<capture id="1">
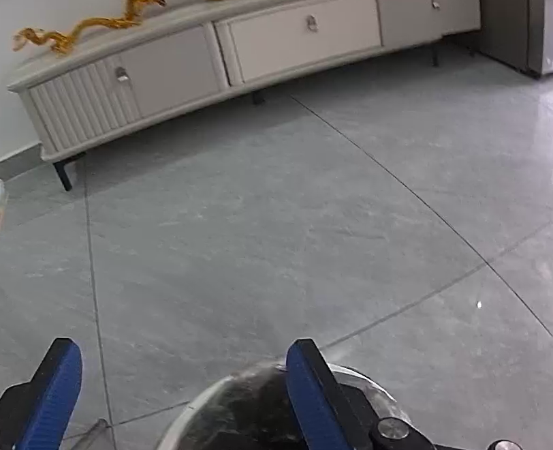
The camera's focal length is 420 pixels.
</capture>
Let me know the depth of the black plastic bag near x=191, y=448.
Close to 0.4 meters.

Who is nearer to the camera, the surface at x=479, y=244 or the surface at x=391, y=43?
The surface at x=479, y=244 is closer.

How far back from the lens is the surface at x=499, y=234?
Its depth is about 0.9 meters.

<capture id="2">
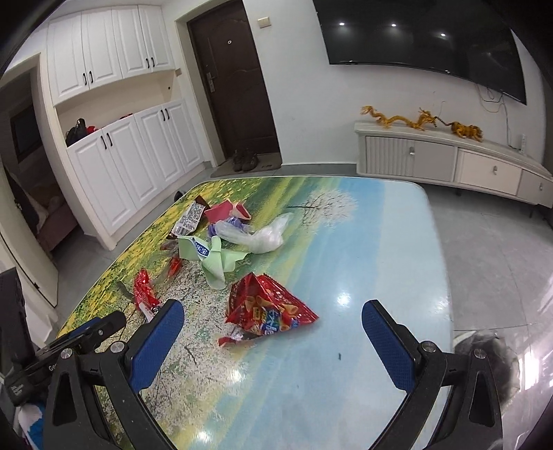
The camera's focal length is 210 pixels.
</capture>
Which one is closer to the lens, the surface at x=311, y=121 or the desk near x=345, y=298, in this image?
That would be the desk near x=345, y=298.

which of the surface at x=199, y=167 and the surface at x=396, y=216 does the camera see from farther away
The surface at x=199, y=167, by depth.

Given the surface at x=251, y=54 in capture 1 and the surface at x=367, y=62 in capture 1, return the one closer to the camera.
The surface at x=251, y=54 in capture 1 is the nearer one.

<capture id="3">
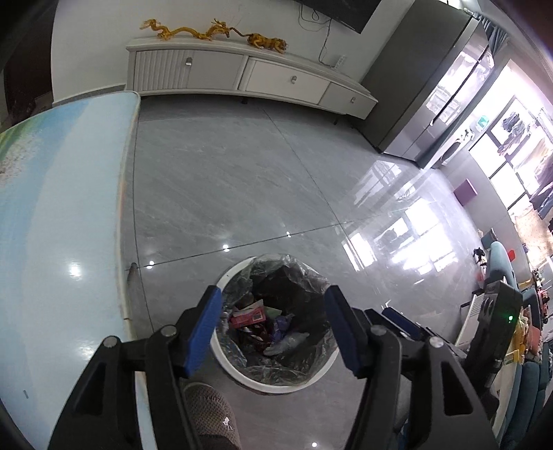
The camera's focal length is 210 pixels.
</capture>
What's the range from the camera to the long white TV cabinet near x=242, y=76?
I'd estimate 0.9 meters.

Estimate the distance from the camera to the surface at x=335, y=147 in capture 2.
1.4 meters, roughly.

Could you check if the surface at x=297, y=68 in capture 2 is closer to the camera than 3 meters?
Yes.

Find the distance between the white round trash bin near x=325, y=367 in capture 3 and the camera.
Its depth is about 0.3 meters.

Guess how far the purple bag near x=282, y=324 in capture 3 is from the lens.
0.4 meters, roughly.

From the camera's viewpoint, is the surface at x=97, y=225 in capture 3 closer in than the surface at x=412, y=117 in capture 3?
Yes.

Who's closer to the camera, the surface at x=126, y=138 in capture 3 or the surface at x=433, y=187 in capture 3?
I'd say the surface at x=126, y=138 in capture 3.

